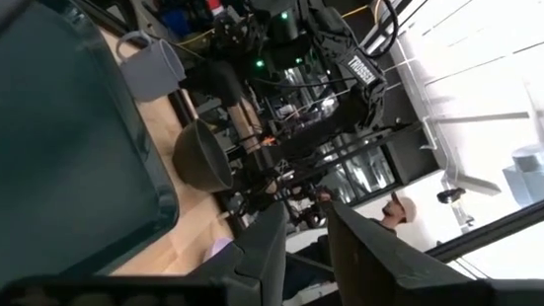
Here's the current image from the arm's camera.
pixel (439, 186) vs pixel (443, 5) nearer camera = pixel (443, 5)
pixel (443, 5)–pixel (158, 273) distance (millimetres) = 4351
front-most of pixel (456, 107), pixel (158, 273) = pixel (158, 273)
